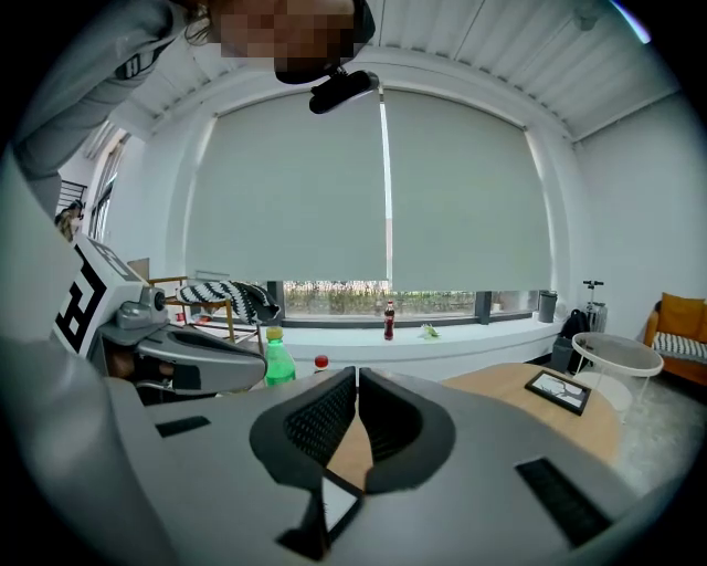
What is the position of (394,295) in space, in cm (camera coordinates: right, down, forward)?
(29.9, 9.4, 132.3)

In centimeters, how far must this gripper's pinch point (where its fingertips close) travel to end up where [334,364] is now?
96.9

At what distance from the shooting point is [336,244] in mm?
1143

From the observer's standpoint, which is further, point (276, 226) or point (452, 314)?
point (452, 314)

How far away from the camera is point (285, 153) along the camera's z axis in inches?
43.46

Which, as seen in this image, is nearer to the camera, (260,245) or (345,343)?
(345,343)

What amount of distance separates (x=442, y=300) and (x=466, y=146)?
4.758 ft

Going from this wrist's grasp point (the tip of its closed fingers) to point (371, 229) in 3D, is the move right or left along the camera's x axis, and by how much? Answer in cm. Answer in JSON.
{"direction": "right", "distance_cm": 10.5}

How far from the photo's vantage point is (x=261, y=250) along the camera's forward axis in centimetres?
114.7

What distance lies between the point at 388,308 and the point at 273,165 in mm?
1436

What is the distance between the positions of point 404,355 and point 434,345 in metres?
0.199

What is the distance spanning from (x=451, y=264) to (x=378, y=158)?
0.990 meters

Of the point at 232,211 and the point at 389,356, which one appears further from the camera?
the point at 232,211

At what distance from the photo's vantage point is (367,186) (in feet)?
3.678

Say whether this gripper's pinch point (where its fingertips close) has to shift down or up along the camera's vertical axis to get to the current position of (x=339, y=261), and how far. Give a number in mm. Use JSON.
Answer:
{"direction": "up", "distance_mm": 211}

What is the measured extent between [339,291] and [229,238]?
102.2 centimetres

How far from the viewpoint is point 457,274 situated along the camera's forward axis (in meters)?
1.156

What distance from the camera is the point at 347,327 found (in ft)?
4.094

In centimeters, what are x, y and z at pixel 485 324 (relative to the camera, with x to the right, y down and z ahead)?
(112.3, 35.5, 123.7)

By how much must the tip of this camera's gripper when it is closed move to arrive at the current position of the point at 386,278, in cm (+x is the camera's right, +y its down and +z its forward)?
(20.5, -9.6, 104.7)

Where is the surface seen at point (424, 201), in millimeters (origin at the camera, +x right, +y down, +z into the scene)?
(502, -618, 1128)

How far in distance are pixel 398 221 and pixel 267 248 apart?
3.213 ft

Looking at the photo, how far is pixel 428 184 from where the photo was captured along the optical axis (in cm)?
112.1

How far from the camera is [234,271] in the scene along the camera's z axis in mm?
1157

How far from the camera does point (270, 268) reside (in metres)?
1.155
